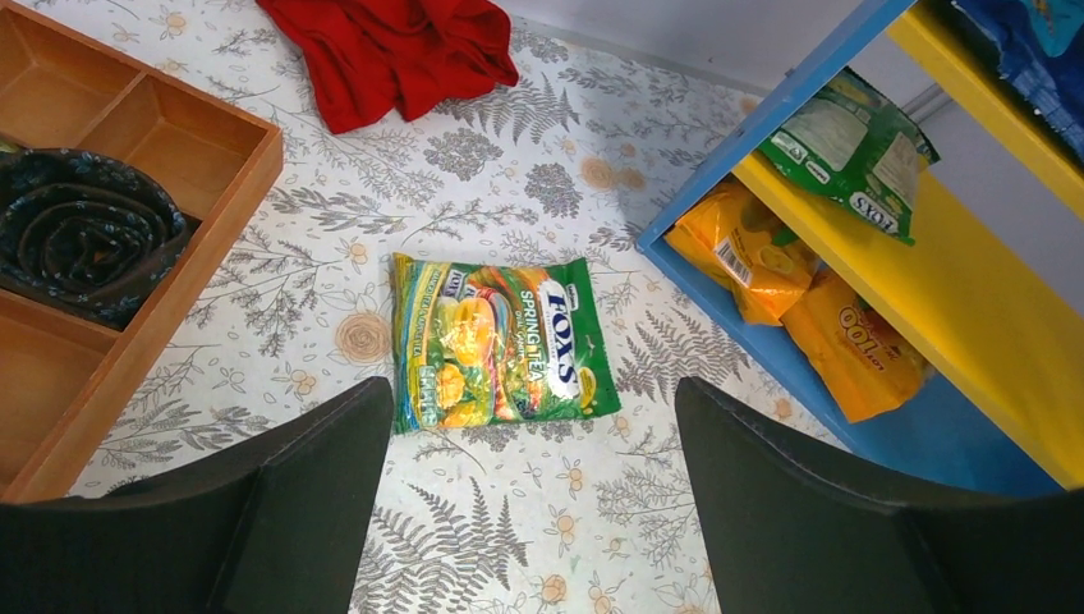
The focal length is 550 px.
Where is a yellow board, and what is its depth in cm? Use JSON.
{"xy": [969, 82], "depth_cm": 30.5}
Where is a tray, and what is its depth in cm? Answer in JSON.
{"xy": [85, 99], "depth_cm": 38.3}
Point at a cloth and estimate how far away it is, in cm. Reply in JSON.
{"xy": [404, 54], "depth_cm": 47.2}
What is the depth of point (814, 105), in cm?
44.0
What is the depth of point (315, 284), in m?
0.397
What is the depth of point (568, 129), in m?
0.561
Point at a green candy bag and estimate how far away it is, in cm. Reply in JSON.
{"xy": [499, 331], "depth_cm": 40.9}
